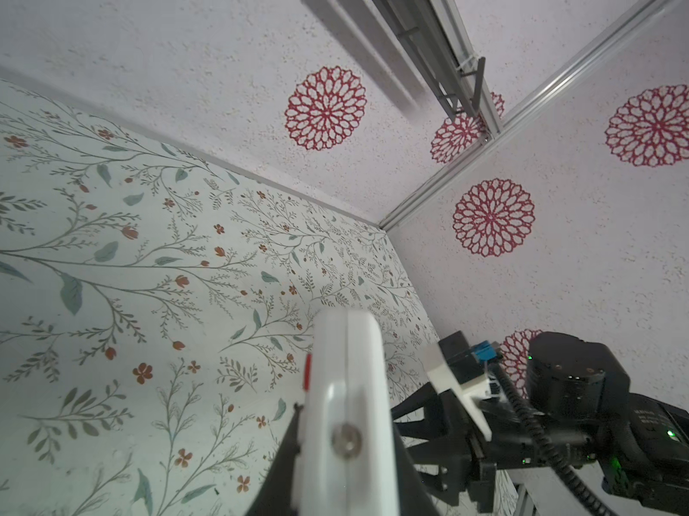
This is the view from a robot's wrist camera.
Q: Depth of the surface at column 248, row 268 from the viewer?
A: 43 centimeters.
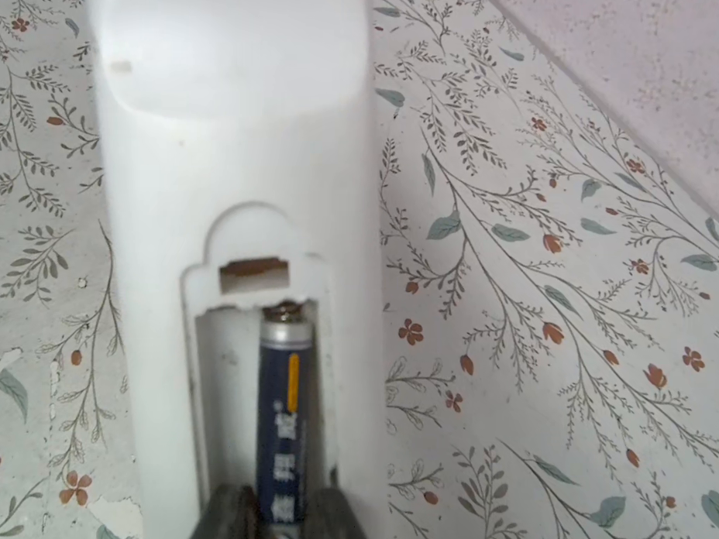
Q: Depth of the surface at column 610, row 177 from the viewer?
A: 49 centimeters.
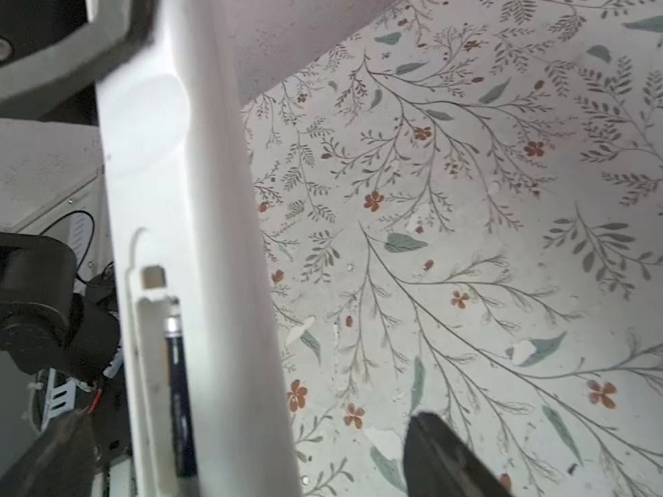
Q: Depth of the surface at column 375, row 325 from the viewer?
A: 36 centimeters.
